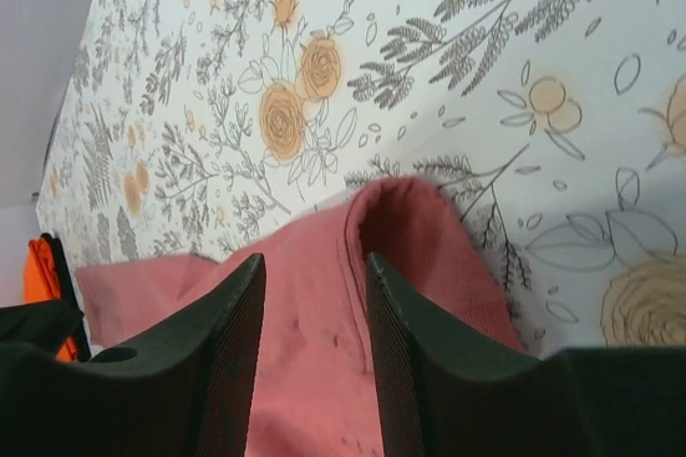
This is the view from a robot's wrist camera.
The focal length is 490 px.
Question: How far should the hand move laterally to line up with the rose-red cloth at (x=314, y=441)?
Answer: left 0.001 metres

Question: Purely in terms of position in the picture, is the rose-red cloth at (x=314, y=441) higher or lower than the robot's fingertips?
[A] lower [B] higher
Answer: [A]

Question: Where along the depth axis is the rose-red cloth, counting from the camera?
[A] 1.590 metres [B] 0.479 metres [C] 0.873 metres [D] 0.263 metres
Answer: [D]

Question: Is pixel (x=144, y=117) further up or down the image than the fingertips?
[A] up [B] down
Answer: [A]

